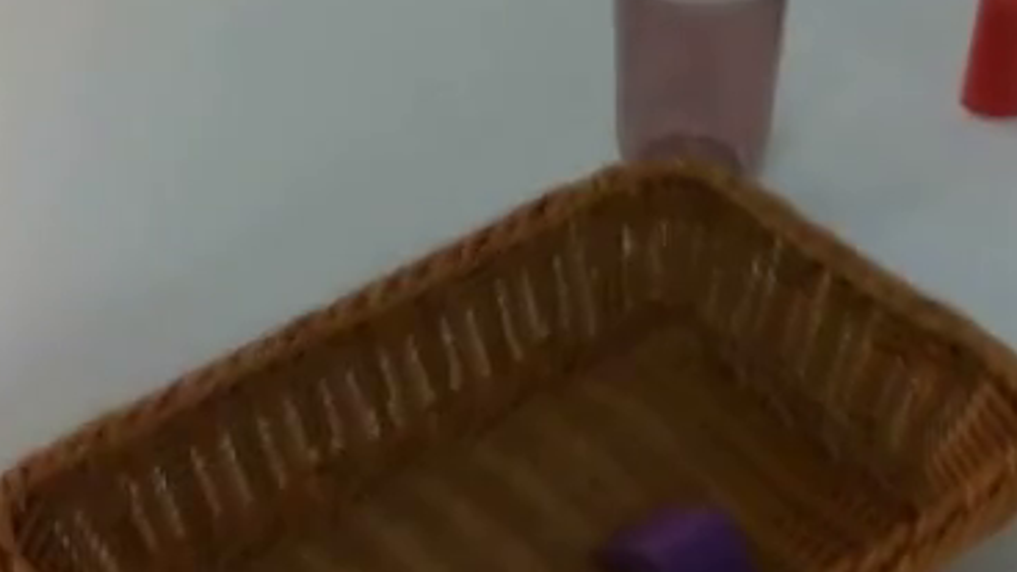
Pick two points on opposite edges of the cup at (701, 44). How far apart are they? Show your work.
True span ≈ 6.5 cm
Edge pixels: (616, 35), (781, 54)
Span in pixels = √((781 − 616)² + (54 − 35)²) = 166 px
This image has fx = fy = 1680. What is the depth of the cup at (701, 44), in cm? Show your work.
Depth = focal length × true span / span in pixels = 1680 × 6.5 / 166 = 65.8 cm
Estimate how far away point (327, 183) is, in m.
0.72
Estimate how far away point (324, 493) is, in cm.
55.9
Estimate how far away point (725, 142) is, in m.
0.68
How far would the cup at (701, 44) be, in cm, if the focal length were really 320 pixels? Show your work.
Depth = focal length × true span / span in pixels = 320 × 6.5 / 166 = 12.5 cm
